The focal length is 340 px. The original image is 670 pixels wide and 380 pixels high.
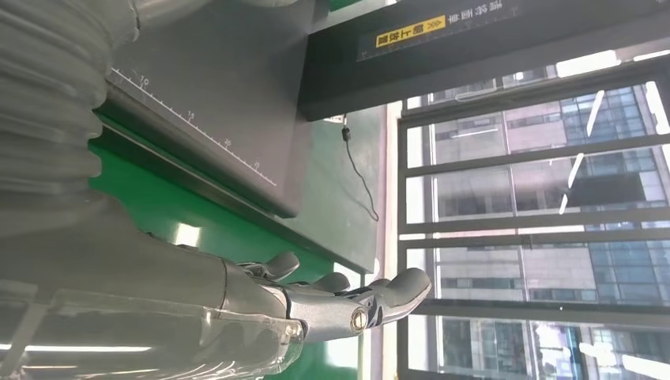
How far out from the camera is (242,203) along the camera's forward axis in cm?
42.3

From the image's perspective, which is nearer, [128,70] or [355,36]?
[128,70]

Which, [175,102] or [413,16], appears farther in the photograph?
[413,16]

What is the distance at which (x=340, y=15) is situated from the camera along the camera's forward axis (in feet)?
2.23

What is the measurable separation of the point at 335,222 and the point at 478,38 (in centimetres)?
38.0

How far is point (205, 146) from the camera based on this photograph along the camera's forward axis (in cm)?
33.7

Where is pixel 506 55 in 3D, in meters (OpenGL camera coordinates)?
(0.190, 0.152, -0.370)

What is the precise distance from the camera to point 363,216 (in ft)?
2.51

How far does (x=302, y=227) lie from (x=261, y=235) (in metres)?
0.07

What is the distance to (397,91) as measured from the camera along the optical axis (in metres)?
0.43

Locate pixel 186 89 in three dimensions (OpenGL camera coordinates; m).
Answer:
(-0.139, 0.100, -0.321)

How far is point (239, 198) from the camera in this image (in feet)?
1.37

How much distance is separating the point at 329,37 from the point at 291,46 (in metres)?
0.06

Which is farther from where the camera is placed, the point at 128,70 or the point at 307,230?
the point at 307,230

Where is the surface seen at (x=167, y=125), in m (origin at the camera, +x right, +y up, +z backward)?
(-0.149, 0.062, -0.302)

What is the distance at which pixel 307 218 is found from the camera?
1.820 ft

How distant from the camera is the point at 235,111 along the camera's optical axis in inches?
14.86

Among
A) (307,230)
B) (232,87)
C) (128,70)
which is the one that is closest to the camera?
(128,70)

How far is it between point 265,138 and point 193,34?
136 mm

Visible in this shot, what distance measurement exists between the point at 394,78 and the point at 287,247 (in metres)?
0.31

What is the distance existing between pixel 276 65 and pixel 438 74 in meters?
0.21

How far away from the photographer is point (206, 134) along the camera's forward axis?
0.34 m

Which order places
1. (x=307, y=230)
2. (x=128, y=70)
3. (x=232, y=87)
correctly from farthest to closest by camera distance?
(x=307, y=230), (x=232, y=87), (x=128, y=70)
